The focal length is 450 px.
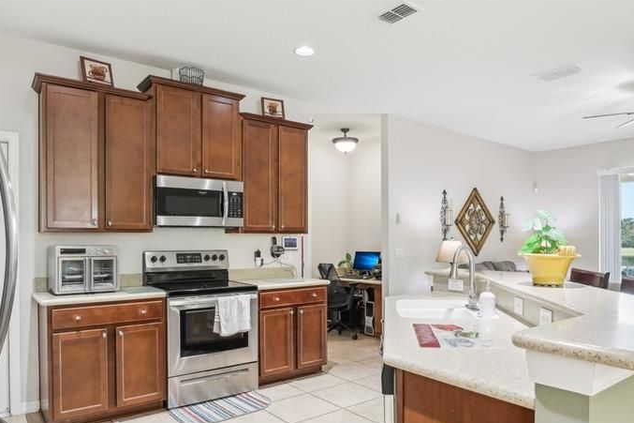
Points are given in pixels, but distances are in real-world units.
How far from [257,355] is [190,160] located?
173 centimetres

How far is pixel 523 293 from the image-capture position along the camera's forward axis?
2047 millimetres

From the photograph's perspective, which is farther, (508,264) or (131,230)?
(508,264)

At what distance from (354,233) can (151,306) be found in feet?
14.9

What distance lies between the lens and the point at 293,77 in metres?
4.22

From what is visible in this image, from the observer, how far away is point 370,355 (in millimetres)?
5009

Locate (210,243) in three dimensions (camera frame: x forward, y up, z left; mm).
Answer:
(4201, -307, 976)

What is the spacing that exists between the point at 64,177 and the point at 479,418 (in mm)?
3231

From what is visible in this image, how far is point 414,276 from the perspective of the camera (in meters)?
5.55

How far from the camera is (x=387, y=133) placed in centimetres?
540

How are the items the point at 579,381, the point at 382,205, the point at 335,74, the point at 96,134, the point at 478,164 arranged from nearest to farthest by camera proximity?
the point at 579,381, the point at 96,134, the point at 335,74, the point at 382,205, the point at 478,164

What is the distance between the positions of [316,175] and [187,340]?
4.17 m

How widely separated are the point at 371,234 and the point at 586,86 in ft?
12.1

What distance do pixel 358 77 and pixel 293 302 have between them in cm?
215

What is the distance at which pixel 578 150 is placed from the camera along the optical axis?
695cm

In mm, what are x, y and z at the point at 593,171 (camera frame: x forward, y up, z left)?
(6728, 609, -4265)

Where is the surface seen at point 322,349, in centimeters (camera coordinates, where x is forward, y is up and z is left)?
(425, -134, -6)

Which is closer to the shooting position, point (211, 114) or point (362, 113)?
point (211, 114)

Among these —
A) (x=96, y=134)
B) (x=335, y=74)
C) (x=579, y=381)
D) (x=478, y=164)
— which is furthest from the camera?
(x=478, y=164)

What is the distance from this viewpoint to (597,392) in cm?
81

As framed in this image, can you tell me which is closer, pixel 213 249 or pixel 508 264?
pixel 213 249

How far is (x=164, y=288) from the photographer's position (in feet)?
11.7

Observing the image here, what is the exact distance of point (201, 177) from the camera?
387cm
